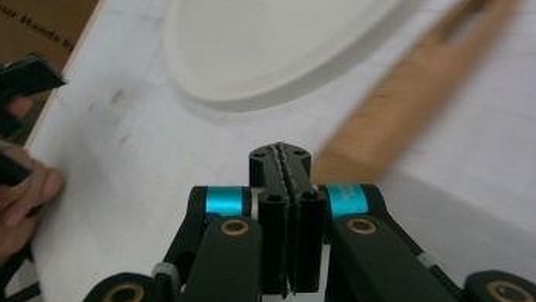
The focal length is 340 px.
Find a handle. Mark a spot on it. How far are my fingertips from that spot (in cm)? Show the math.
Where the fingertips would meet: at (268, 179), depth ~ 11.2 cm
Handle: at (367, 144), depth ~ 11.0 cm
Forward = object depth - fingertip depth = 11.0 - 11.2 = -0.2 cm
Right of the fingertips ~ 3.3 cm
Down from the fingertips ~ -1.2 cm
Straight-line distance = sqrt(forward**2 + right**2 + down**2) = sqrt((-0.2)**2 + 3.3**2 + (-1.2)**2) = 3.5 cm
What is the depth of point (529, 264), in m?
0.09
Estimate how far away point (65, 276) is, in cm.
25.9
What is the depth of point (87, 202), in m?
0.28
